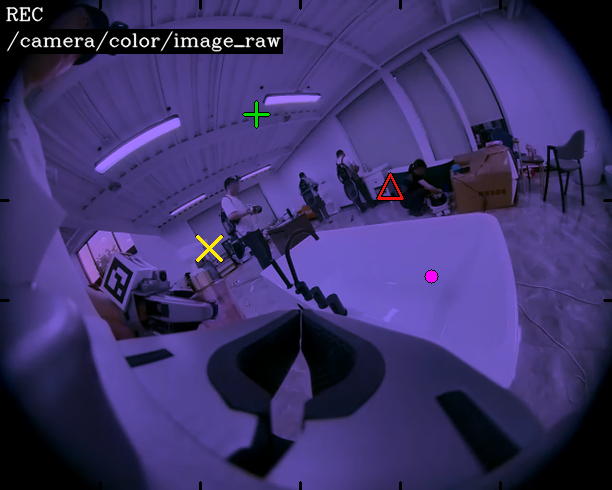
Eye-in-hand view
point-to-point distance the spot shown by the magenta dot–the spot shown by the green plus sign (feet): 11.8
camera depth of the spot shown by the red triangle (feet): 9.5
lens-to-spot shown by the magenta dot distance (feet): 2.3
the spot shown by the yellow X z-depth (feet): 14.6
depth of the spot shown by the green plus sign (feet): 7.4
